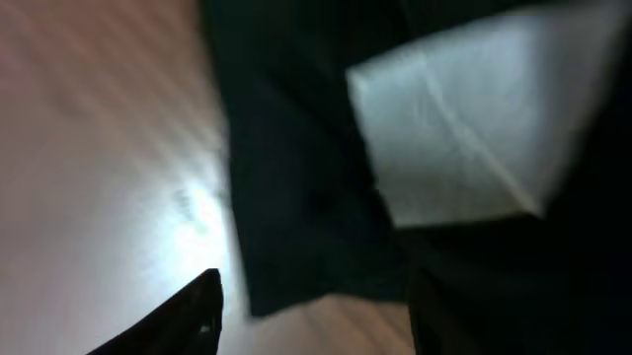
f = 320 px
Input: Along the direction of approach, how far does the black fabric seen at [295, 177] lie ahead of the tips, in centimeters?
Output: About 7.1 centimeters
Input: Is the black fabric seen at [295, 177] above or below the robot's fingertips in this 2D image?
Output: Above
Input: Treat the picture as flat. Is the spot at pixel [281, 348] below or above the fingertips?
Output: Below
